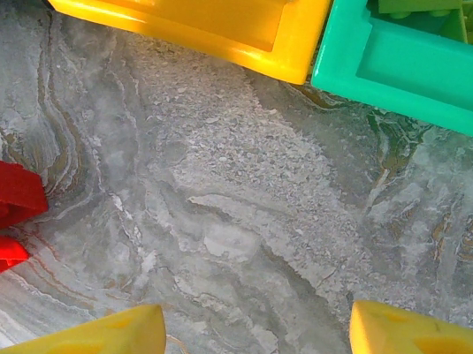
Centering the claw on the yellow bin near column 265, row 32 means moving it 4 mm right and 70 mm up.
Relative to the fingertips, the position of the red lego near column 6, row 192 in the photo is higher.
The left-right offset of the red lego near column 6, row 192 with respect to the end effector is 102 mm left.
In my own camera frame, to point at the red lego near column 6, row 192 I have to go up.
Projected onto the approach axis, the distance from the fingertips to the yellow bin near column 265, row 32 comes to 73 mm.
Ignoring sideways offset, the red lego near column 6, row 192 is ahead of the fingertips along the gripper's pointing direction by 57 mm.
